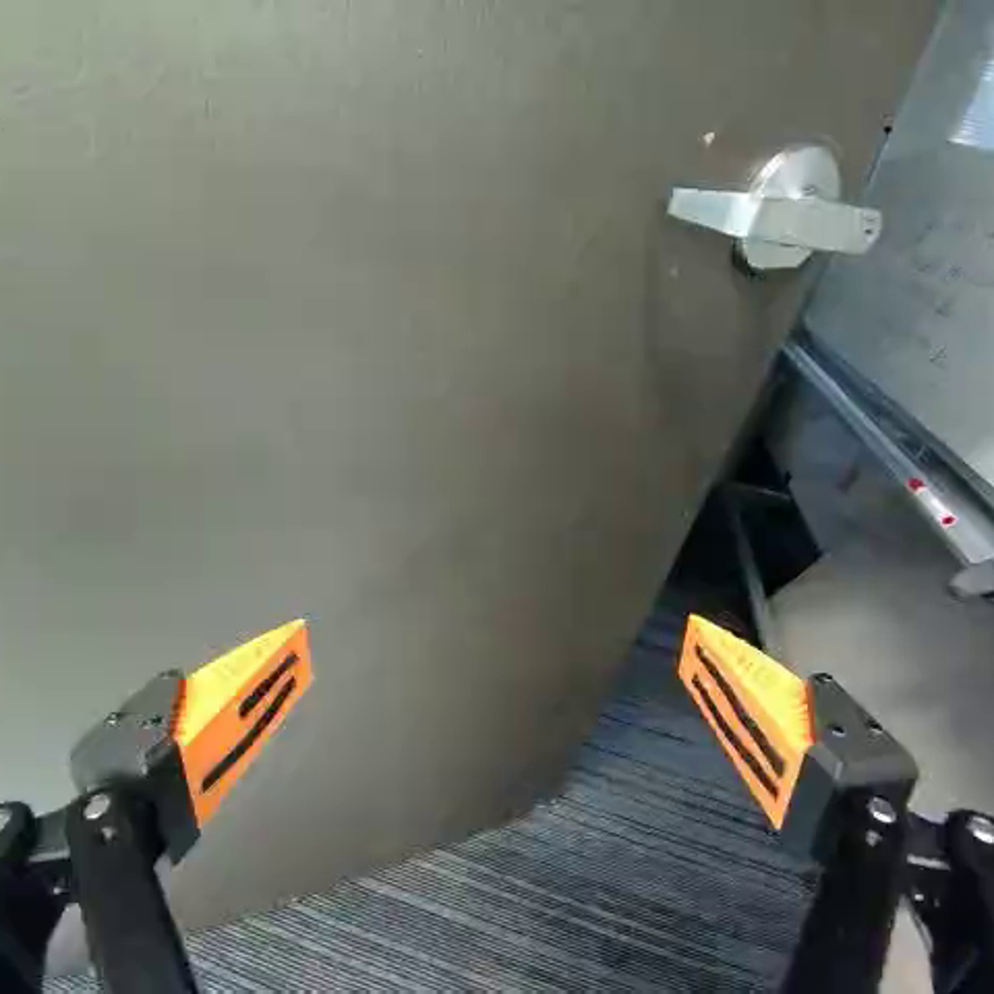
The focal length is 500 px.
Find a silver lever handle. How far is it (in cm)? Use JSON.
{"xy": [787, 218], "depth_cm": 30.8}
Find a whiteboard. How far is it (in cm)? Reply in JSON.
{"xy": [986, 311], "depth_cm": 83.7}
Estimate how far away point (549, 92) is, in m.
0.268
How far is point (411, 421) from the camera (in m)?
0.353
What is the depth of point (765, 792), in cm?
13.1
